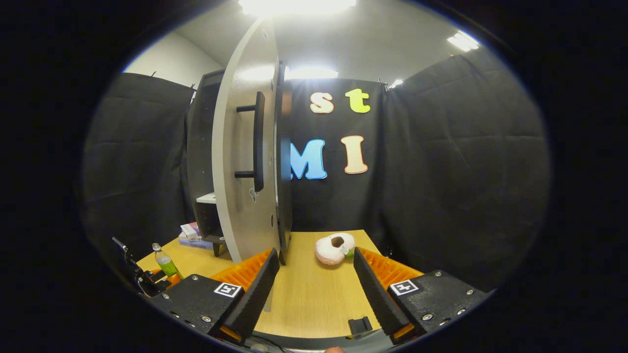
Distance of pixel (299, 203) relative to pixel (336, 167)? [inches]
They're about 14.7 inches apart.
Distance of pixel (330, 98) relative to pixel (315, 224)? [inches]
They're about 42.6 inches apart.
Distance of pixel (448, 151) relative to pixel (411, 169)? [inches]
They're about 11.0 inches apart.
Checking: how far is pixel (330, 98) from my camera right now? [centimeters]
Its depth is about 106.4 centimeters.
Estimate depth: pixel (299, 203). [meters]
Looks like 1.058 meters.
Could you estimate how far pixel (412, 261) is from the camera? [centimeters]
I'd estimate 68.9 centimeters.
